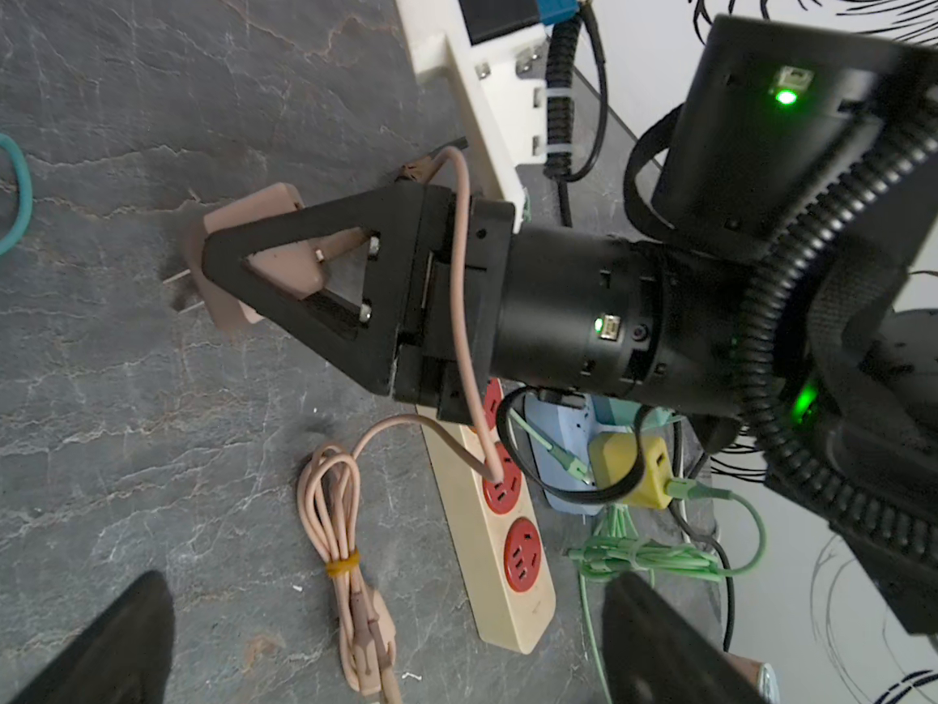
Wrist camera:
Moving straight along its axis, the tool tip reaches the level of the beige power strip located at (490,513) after 15.6 cm.
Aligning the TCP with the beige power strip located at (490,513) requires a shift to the right.
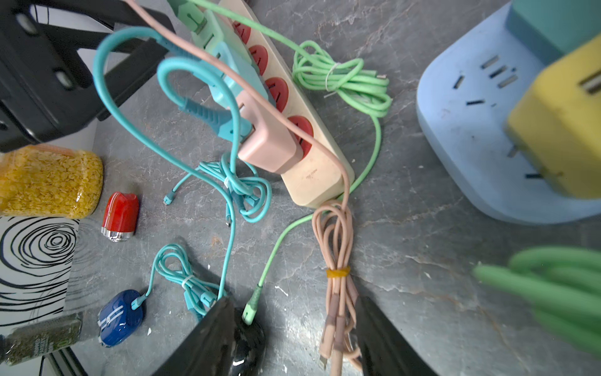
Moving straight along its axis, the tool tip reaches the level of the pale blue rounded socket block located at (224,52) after 10.6 cm.
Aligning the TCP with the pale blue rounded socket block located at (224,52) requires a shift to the left.
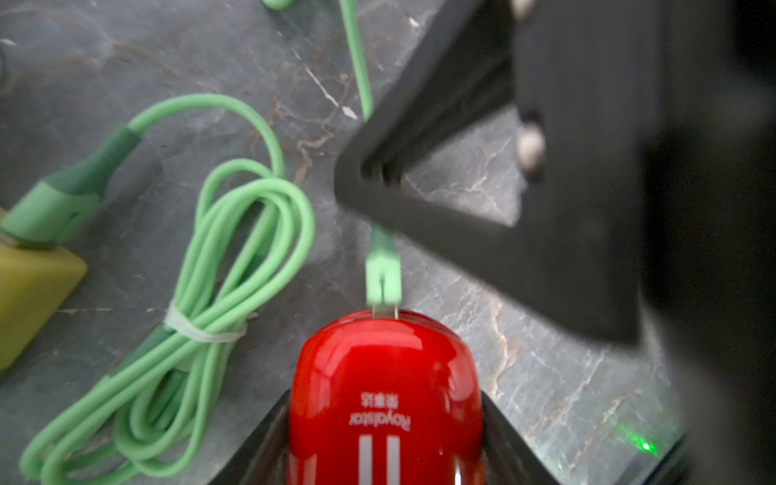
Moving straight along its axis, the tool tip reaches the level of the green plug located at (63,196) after 0.6 cm.
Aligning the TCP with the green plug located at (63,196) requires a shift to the left.
